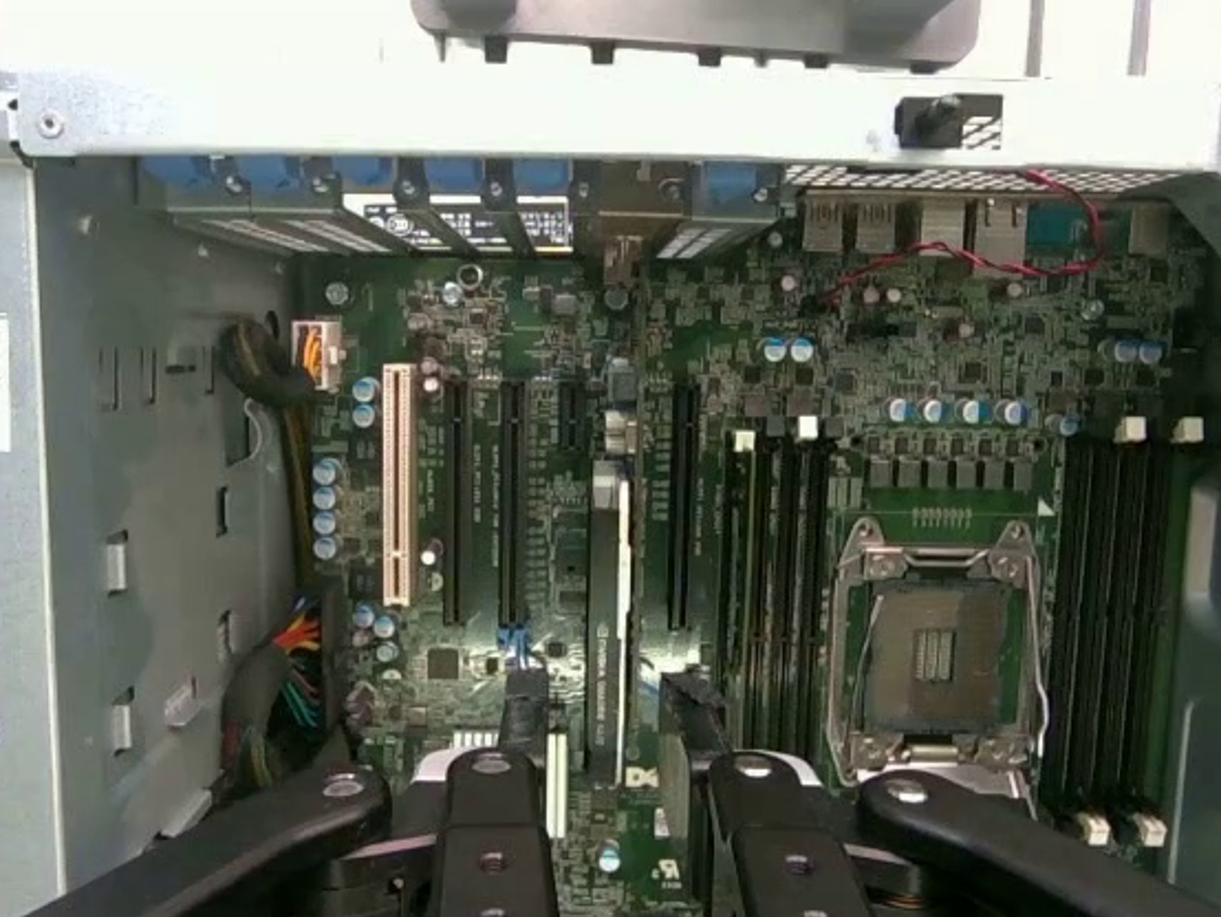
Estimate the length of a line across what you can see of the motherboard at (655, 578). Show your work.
Physical size ~ 30.4 cm
Edges: (351, 610), (1177, 524)
Size in the image = sqrt((1177 - 351)**2 + (610 - 524)**2) = 830 px
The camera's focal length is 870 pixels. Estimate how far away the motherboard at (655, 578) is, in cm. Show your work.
Depth = focal length * physical size / size in the image = 870 * 30.4 / 830 = 31.9 cm
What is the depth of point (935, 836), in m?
0.091
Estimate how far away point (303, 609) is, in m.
0.296
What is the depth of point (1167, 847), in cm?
32.2
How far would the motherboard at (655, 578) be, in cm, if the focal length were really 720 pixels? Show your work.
Depth = focal length * physical size / size in the image = 720 * 30.4 / 830 = 26.4 cm
